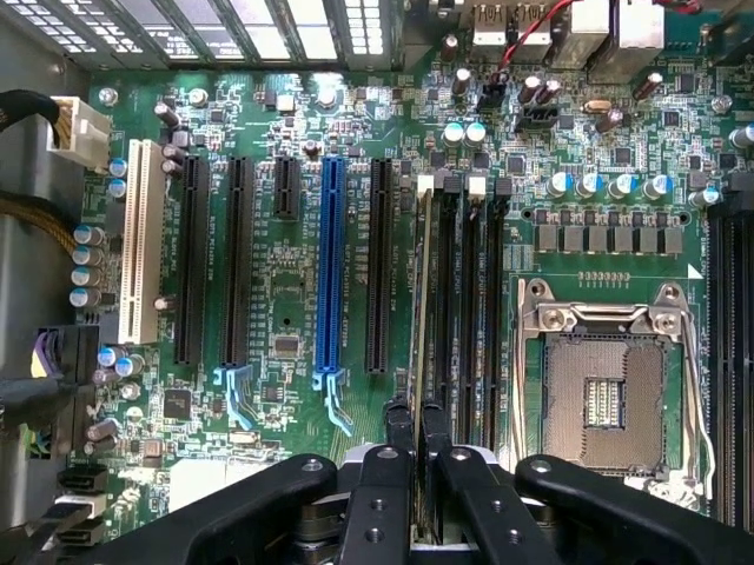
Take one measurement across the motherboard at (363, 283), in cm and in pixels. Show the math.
Real size: about 27.0 cm
Endpoints: (72, 296), (707, 269)
Apparent size = sqrt((707 - 72)^2 + (296 - 269)^2) = 636 px
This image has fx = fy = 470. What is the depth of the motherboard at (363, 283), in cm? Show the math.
Depth = focal length * real size / apparent size = 470 * 27.0 / 636 = 20.0 cm
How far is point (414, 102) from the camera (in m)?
0.203
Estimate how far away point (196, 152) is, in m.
0.207
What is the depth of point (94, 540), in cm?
19.6
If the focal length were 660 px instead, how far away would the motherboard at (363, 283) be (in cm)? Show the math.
Depth = focal length * real size / apparent size = 660 * 27.0 / 636 = 28.0 cm
